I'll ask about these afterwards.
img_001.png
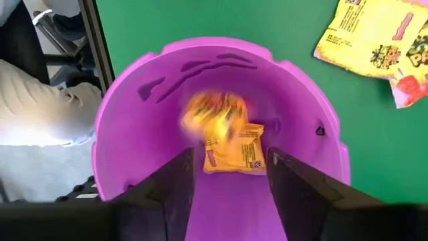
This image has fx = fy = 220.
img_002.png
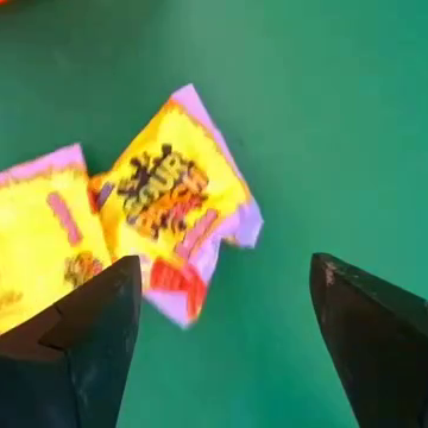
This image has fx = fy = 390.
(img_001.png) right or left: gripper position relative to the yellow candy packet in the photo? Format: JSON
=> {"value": "left"}
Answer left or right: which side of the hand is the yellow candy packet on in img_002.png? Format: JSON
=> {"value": "left"}
